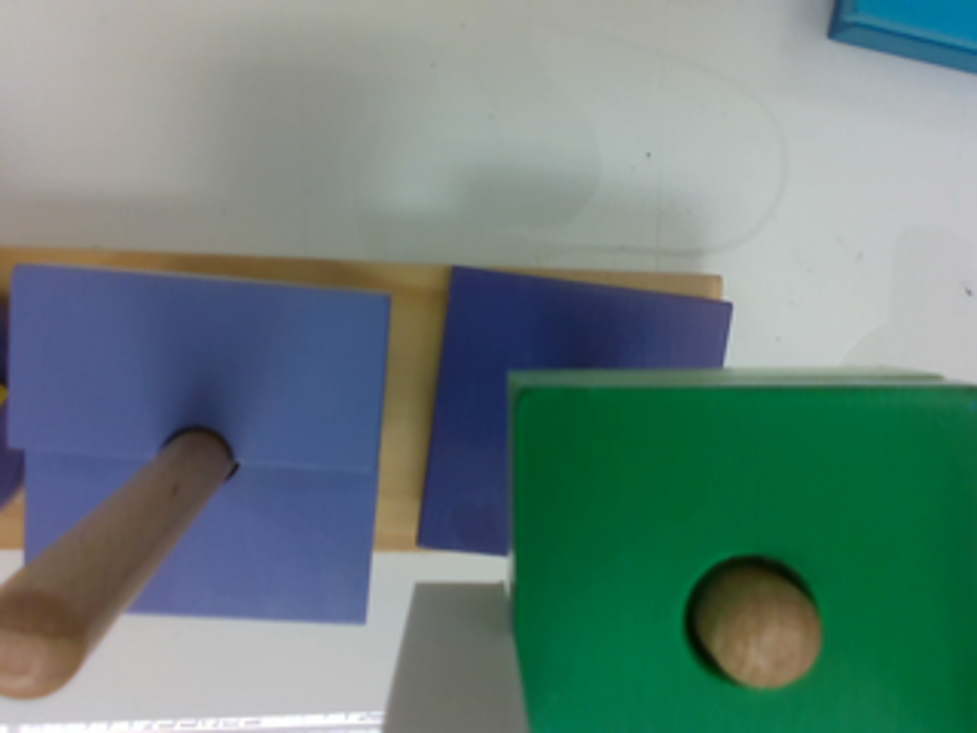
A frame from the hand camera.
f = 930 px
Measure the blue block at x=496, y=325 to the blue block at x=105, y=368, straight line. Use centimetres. 10.2 centimetres
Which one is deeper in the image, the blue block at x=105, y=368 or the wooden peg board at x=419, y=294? the wooden peg board
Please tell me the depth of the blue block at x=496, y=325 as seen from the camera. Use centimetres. 25.4 centimetres
